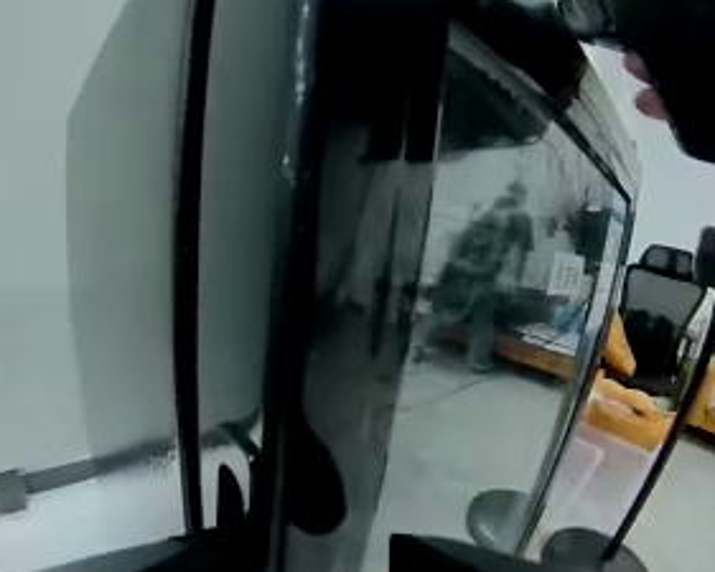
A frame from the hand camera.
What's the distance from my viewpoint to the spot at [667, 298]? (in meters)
about 1.70 m
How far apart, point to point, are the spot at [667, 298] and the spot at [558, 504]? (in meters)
about 1.30 m
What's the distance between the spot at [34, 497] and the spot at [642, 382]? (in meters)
about 2.28 m
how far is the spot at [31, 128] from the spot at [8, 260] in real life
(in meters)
about 0.20 m
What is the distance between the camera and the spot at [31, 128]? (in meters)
about 0.43 m
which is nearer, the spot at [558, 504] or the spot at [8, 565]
the spot at [8, 565]
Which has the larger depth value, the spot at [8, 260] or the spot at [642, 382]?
the spot at [642, 382]
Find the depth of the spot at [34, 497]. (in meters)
about 0.49 m
